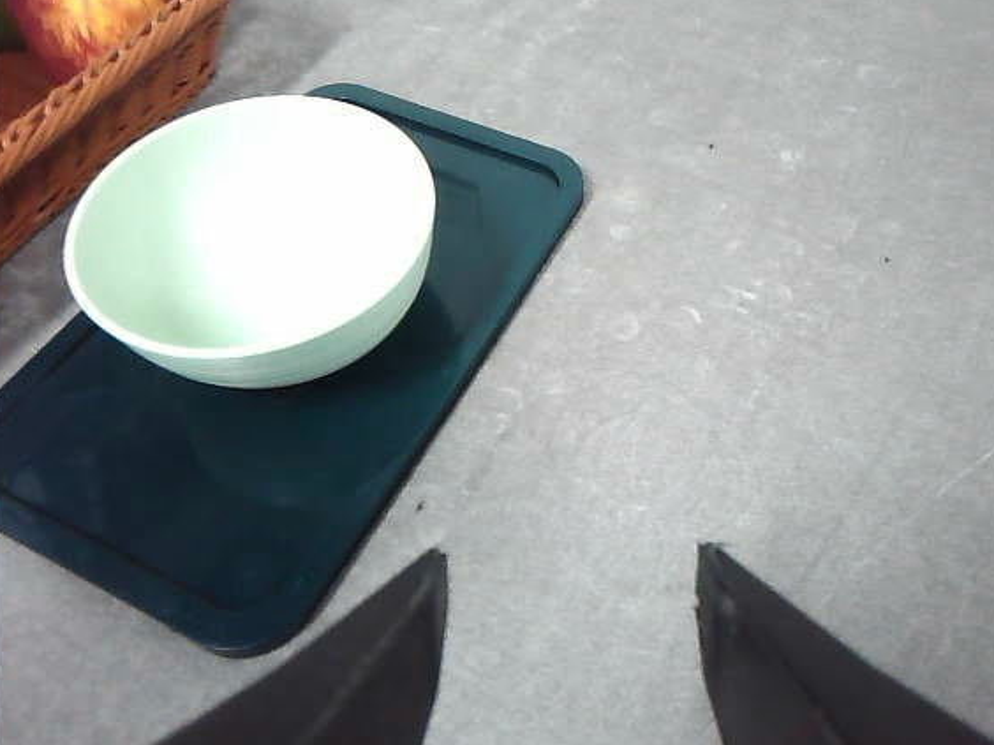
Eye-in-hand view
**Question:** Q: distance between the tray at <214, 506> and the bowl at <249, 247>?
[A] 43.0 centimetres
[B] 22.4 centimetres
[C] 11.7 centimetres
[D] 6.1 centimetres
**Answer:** C

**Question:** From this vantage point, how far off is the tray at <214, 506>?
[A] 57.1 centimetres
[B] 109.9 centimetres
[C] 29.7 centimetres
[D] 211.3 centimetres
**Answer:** C

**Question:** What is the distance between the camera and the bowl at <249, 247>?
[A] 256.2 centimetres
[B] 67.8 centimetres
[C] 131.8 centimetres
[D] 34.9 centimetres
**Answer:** D

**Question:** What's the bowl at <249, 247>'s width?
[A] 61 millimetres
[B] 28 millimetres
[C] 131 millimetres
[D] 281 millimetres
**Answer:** C

